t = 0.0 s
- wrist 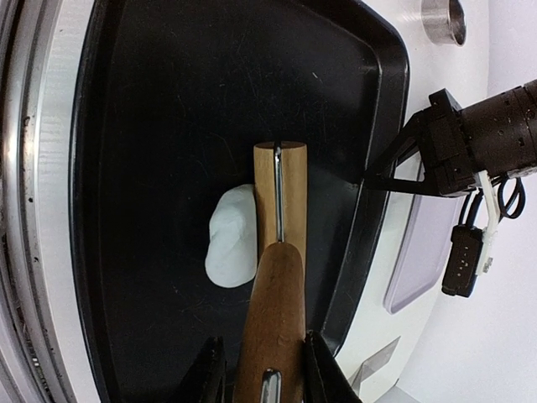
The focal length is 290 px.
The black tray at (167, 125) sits 14cm from the camera.
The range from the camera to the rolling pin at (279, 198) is 15cm.
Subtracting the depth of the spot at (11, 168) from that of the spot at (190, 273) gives 6cm.
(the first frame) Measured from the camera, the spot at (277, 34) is 16cm away.
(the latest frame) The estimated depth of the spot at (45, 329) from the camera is 14cm.
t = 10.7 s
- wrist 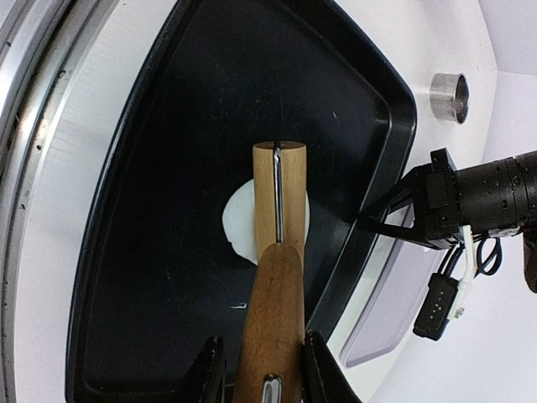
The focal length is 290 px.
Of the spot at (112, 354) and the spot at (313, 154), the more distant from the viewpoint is the spot at (313, 154).
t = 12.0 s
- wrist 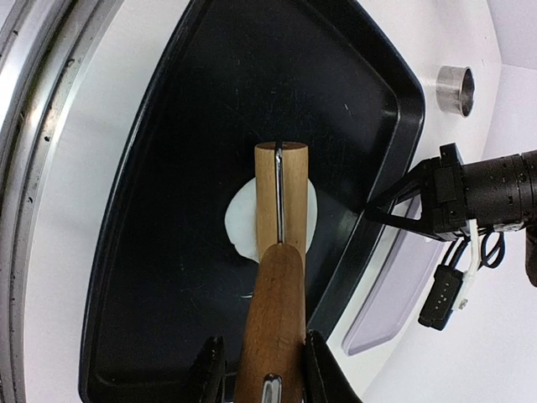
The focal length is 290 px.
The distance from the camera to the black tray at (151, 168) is 15cm.
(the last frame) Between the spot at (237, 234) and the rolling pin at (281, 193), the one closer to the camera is the rolling pin at (281, 193).
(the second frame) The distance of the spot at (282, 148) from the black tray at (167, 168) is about 7cm.
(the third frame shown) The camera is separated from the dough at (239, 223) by 19cm.
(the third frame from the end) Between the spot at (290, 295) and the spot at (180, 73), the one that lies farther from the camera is the spot at (180, 73).
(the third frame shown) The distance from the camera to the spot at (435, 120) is 33cm.
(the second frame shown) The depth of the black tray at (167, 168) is 16cm.
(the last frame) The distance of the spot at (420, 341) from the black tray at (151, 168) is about 70cm.
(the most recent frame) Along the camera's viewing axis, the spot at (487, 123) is 53cm out.
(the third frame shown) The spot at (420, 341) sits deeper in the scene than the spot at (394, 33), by 34cm.
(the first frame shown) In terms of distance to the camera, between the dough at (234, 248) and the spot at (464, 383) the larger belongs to the spot at (464, 383).
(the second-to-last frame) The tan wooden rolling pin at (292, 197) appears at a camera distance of 15cm.
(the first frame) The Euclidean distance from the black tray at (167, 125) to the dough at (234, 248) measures 8cm.
